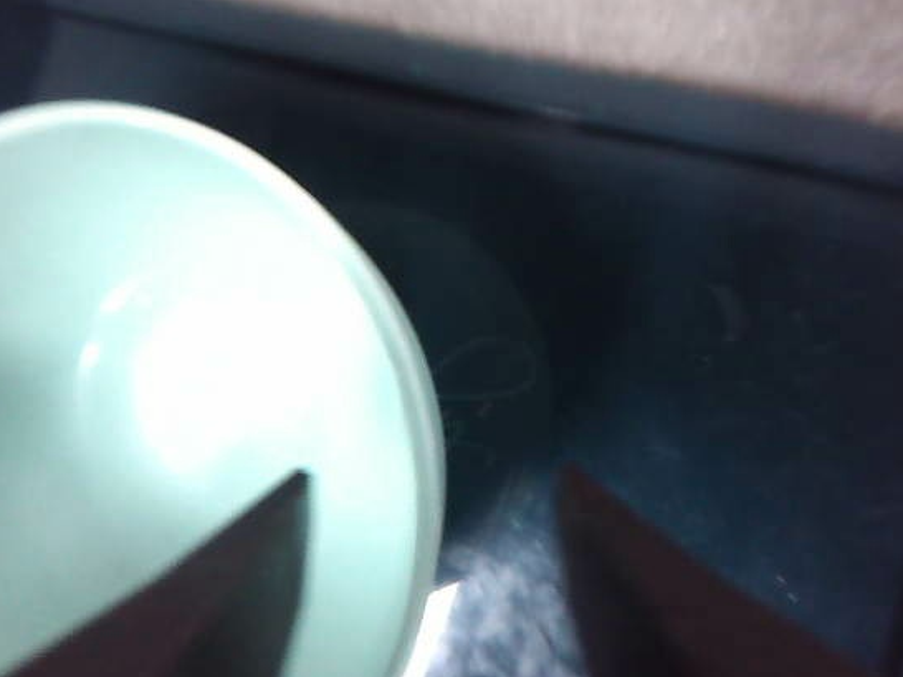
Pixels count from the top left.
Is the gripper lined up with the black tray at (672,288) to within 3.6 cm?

No

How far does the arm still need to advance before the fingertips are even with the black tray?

3.1 cm

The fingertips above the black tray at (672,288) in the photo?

No

